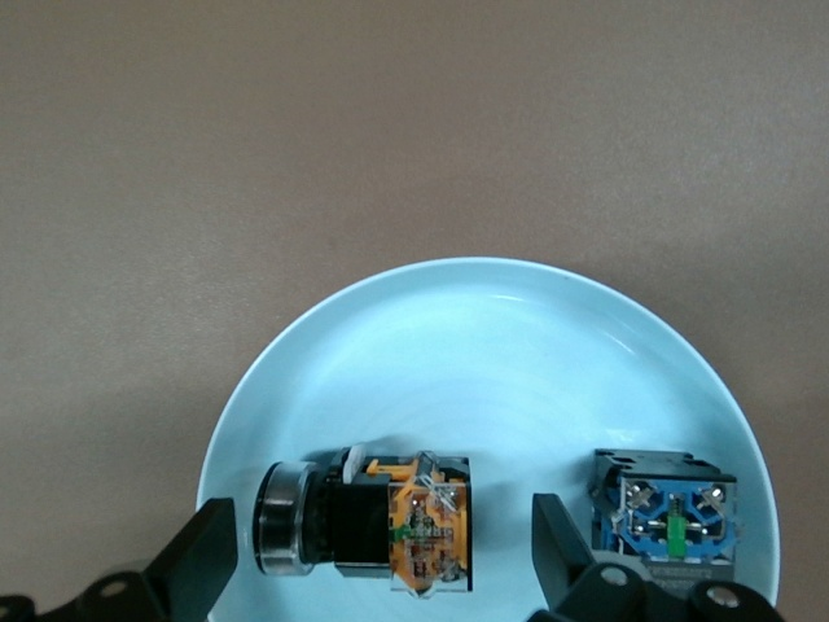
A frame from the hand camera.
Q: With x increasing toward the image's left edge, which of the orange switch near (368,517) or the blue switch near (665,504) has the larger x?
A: The orange switch
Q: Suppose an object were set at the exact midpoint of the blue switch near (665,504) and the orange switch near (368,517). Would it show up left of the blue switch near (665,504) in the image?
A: Yes
